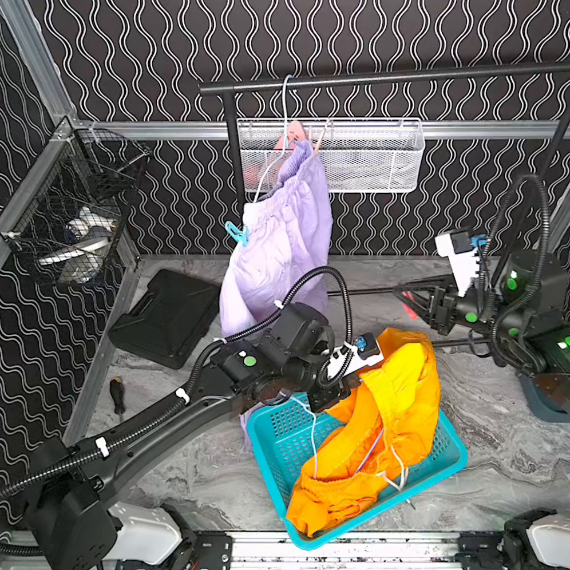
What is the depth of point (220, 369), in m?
0.530
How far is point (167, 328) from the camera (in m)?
1.005
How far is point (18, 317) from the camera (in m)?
0.794
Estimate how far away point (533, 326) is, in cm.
53.6
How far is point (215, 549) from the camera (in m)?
0.766
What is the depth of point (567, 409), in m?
0.506
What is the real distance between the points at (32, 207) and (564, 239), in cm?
125.4
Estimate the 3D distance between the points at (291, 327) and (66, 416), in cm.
70.0
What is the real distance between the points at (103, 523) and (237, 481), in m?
0.450
